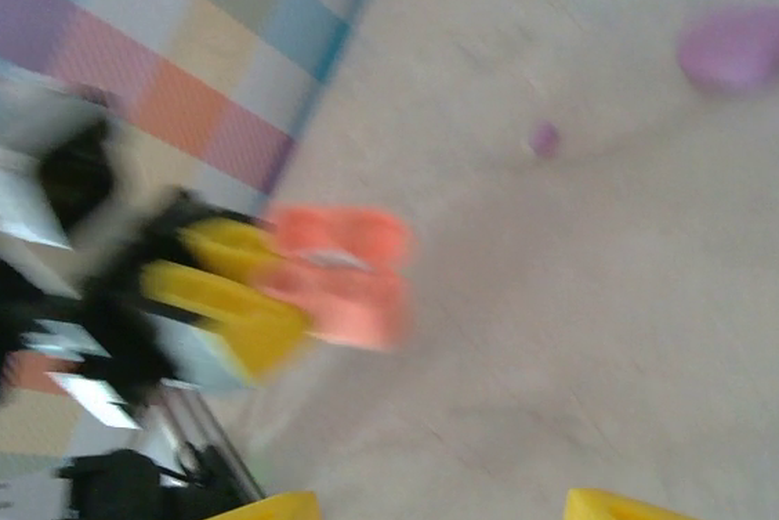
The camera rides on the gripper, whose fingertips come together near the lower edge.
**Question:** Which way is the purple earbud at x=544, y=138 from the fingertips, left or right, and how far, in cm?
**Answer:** right by 7.8 cm

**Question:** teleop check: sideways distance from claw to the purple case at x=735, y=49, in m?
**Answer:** right by 0.163 m

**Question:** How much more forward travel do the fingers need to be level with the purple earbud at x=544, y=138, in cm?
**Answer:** 33.6 cm

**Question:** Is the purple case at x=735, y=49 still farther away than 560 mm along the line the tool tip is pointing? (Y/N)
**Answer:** N

